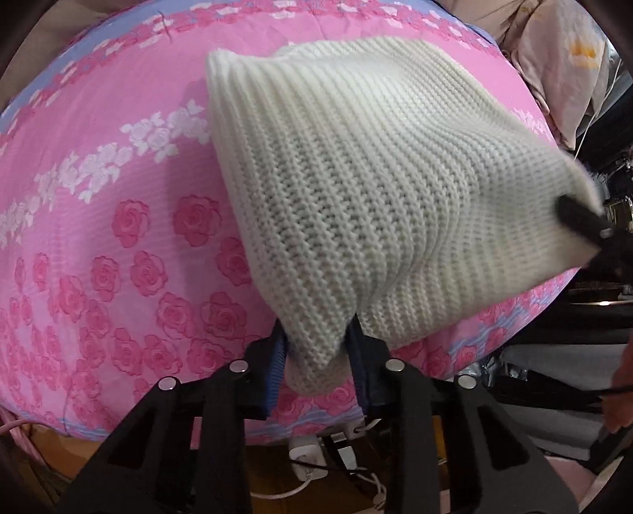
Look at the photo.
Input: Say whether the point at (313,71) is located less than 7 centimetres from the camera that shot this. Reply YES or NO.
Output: NO
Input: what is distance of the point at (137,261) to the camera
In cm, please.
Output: Approx. 14.1 centimetres
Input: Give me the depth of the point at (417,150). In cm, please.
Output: Approx. 10.1 centimetres
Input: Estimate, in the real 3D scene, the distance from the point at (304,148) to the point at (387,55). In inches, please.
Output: Approx. 6.0 inches
